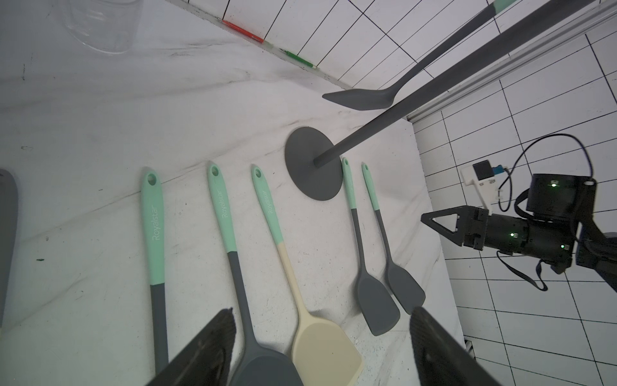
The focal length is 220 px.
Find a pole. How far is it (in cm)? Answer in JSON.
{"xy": [536, 20], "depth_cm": 19.3}
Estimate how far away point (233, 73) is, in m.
0.344
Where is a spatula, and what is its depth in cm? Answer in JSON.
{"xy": [328, 362], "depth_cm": 29.8}
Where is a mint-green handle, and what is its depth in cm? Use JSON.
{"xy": [215, 174], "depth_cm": 29.0}
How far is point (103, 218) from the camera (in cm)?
20.9
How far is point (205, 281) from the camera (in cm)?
25.3
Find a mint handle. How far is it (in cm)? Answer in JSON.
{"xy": [264, 196], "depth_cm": 32.3}
